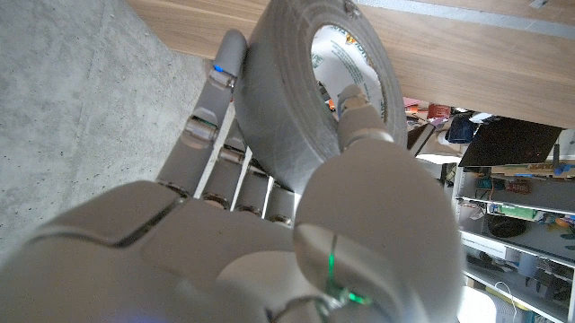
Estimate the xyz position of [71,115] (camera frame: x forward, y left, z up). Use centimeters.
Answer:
(34.2, 36.4, 8.1)

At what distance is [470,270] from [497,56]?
2383 mm

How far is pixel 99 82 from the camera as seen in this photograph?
1.242 feet

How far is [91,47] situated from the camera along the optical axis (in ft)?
1.155

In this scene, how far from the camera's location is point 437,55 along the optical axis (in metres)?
0.367

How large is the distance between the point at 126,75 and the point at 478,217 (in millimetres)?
2833

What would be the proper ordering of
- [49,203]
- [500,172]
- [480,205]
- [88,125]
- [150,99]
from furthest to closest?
[480,205] → [500,172] → [150,99] → [88,125] → [49,203]

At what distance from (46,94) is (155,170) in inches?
12.25

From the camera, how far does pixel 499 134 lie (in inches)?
29.70

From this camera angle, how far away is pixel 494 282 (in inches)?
65.87

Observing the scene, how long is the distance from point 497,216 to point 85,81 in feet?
9.248

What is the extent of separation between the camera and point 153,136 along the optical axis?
55.5 centimetres

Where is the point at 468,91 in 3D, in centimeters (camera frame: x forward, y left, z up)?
(45.9, -42.7, 15.9)

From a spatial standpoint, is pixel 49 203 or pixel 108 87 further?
pixel 108 87

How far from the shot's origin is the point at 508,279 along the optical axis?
1.655m

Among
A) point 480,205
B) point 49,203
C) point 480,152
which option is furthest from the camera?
point 480,205

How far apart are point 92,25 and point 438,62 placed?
638 millimetres

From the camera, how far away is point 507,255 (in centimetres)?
167.4

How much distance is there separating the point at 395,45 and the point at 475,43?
11.8cm

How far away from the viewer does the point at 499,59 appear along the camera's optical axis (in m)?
0.350

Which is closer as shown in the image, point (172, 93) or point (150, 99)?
point (150, 99)

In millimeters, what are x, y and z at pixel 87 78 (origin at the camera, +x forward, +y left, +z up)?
(356, 351, 146)

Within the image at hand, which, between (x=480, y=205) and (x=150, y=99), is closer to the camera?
(x=150, y=99)
